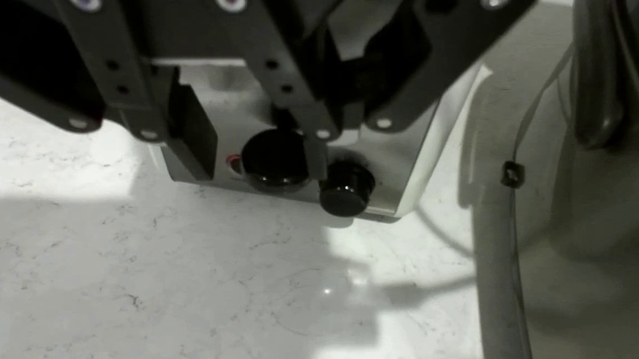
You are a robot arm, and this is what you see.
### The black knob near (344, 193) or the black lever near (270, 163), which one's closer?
the black lever

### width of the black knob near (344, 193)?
2.6cm

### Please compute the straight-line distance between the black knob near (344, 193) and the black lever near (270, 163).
4.8cm

